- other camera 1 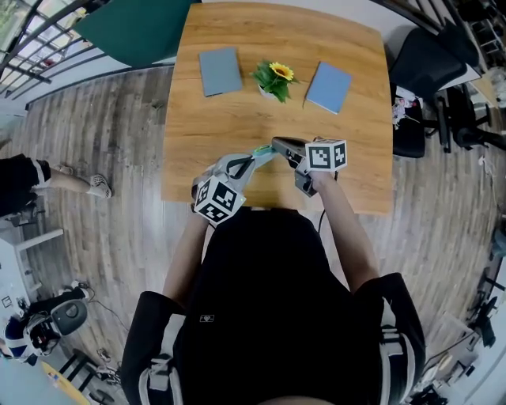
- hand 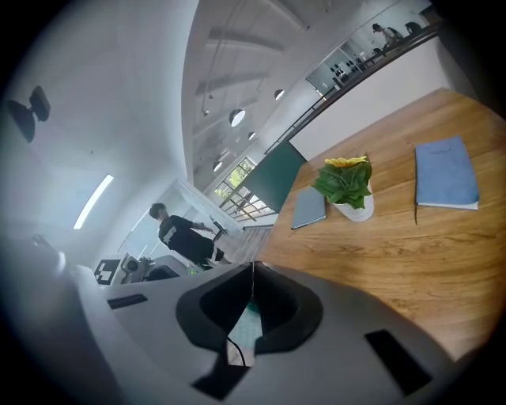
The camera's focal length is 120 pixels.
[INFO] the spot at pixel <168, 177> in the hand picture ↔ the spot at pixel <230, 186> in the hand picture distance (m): 2.7
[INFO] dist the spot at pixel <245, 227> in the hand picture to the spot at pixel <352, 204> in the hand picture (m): 3.2
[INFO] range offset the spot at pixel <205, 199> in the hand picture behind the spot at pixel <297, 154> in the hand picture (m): 2.2
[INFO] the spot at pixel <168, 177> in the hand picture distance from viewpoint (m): 2.6
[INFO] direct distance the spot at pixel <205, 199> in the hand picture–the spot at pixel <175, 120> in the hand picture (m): 2.0
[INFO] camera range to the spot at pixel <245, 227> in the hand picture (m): 3.3
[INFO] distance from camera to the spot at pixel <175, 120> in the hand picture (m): 1.3
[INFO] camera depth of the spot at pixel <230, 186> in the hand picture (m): 5.0
